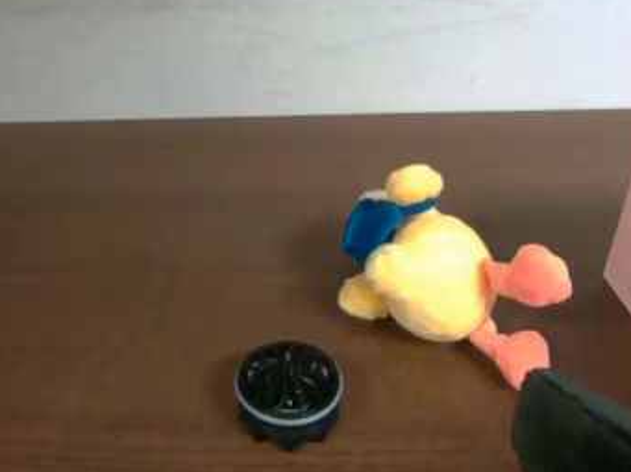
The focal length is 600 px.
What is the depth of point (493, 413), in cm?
29.2
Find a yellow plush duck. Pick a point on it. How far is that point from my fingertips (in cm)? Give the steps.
Where the fingertips would meet: pixel (229, 404), depth ≈ 9.5 cm
Yellow plush duck: pixel (432, 282), depth ≈ 30.5 cm
Forward = object depth − fingertip depth = 30.5 − 9.5 = 21.0 cm
Right of the fingertips ≈ 10.1 cm
Down from the fingertips ≈ 1.2 cm
Straight-line distance = √(forward² + right² + down²) = √(21.0² + 10.1² + 1.2²) = 23.3 cm
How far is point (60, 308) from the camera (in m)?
0.383
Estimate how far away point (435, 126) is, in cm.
57.8
